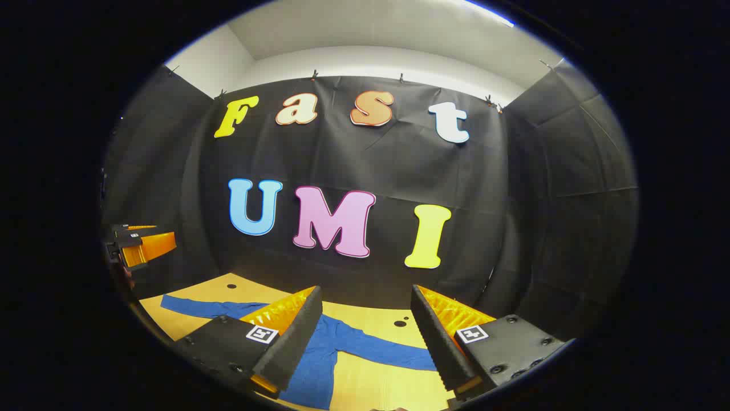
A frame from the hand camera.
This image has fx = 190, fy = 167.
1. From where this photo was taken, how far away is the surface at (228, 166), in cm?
71.8 cm.
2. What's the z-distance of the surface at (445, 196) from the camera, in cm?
71.3 cm.
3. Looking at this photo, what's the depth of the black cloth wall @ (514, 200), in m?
0.657 m.
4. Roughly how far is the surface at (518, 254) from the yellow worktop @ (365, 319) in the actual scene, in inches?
29.9 in.
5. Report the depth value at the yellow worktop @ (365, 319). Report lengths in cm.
66.0 cm.
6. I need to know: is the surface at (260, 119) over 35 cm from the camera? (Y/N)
Y.
